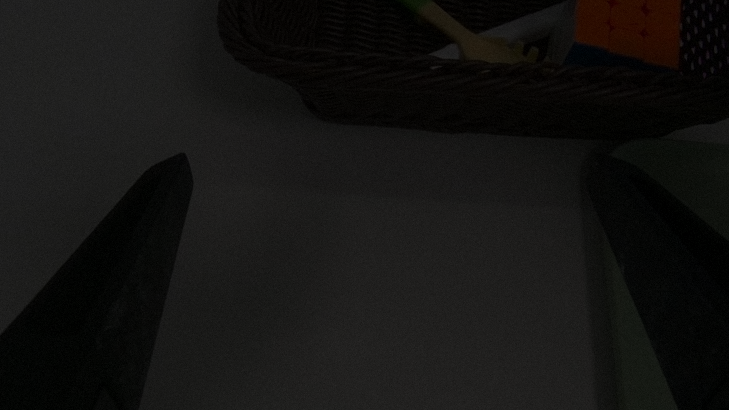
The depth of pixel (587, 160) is 33.2 cm.
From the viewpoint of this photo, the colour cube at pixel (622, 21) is 29.4 cm away.
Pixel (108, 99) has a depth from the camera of 35.3 cm.
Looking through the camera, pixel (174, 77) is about 36.0 cm away.
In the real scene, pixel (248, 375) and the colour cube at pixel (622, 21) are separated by 28.1 cm, point to point.
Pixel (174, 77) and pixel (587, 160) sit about 27.8 cm from each other.
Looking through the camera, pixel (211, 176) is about 32.9 cm away.
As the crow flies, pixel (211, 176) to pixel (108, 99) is 9.9 cm.
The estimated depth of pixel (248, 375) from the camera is 28.4 cm.
